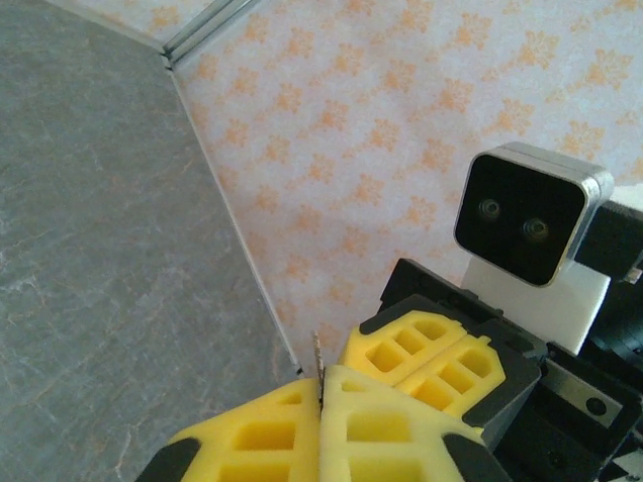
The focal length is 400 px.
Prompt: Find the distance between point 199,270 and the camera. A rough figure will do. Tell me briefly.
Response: In camera coordinates, point 199,270 has a depth of 57 centimeters.

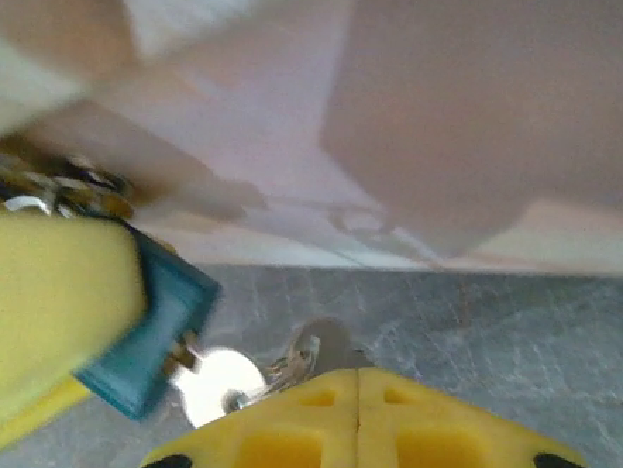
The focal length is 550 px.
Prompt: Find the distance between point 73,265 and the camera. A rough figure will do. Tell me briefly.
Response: In camera coordinates, point 73,265 has a depth of 8 centimeters.

